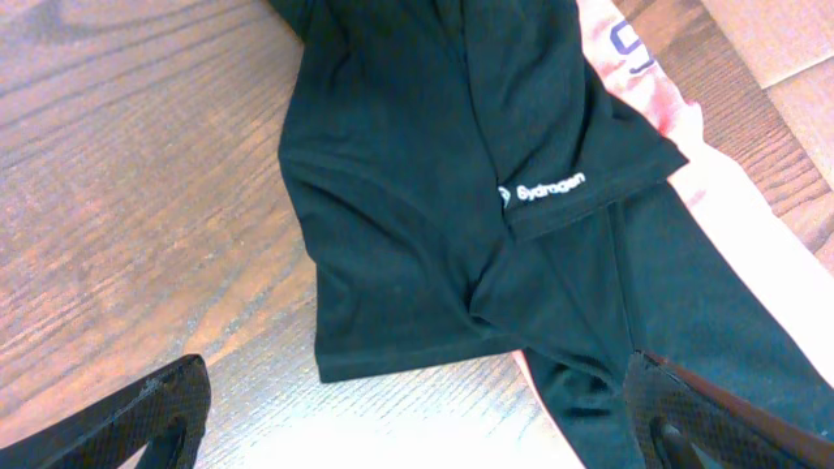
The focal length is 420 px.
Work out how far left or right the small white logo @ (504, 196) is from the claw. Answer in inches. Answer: 2.5 right
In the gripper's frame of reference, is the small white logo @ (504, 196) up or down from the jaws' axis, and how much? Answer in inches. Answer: 1.2 down
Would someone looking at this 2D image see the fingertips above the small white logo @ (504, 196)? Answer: no
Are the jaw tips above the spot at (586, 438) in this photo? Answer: yes
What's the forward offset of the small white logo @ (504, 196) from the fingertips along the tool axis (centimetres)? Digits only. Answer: 21.5
